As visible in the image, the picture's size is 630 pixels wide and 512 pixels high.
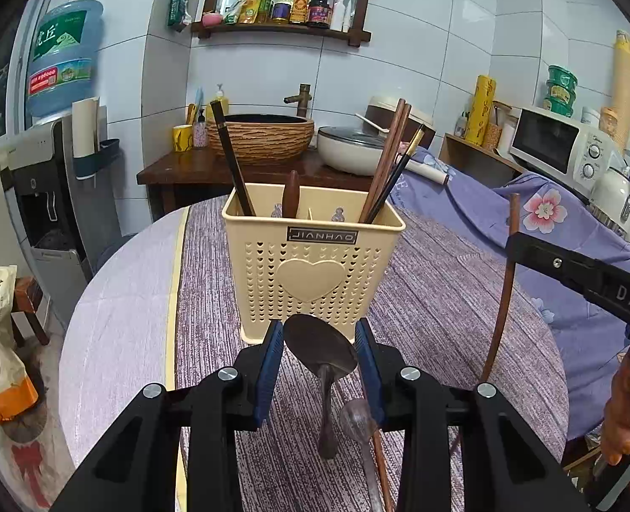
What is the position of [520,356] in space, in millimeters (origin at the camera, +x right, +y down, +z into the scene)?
(302, 148, 270)

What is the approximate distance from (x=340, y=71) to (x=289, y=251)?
111.1cm

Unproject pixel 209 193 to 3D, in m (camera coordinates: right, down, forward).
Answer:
(-0.396, -0.235, 0.898)

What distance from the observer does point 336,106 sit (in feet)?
3.404

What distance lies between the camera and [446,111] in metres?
1.056

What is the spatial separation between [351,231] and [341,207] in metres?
0.068

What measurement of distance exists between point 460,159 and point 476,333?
3.934 ft

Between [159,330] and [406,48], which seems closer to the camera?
[159,330]

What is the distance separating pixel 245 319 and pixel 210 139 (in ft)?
2.392

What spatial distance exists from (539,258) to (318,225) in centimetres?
15.1

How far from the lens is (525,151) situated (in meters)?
0.715

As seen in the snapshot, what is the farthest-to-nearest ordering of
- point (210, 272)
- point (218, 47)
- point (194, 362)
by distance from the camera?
1. point (218, 47)
2. point (210, 272)
3. point (194, 362)

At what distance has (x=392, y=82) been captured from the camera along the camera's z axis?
0.972 metres

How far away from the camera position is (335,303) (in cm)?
24.2

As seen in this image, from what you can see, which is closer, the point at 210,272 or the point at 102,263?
the point at 210,272

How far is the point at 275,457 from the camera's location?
170 mm

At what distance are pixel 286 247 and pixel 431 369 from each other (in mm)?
218

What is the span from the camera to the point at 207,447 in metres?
0.046

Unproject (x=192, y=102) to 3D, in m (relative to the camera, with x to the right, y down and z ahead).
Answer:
(-0.565, -0.704, 0.937)

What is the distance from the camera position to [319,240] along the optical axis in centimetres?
19.5

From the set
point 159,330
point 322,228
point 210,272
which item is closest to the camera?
point 322,228

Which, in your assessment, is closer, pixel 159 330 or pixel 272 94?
pixel 159 330

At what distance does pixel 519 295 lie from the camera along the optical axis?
1.272ft
